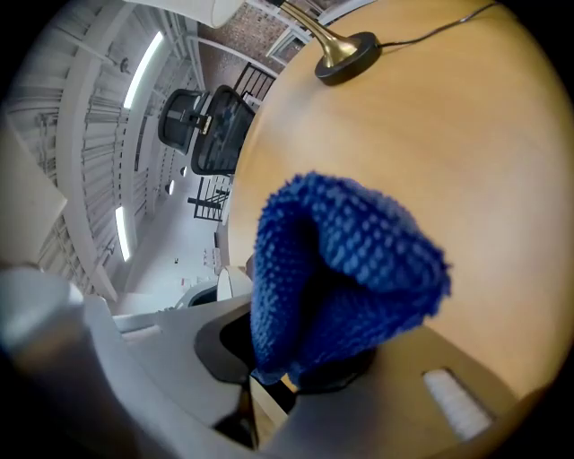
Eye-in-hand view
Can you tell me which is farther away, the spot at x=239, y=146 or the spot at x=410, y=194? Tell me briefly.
Looks like the spot at x=239, y=146.
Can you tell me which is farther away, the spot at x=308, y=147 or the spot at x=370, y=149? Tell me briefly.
Looks like the spot at x=308, y=147.
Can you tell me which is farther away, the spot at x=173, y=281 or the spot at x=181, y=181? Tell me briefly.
Looks like the spot at x=181, y=181.
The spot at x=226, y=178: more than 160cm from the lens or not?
yes
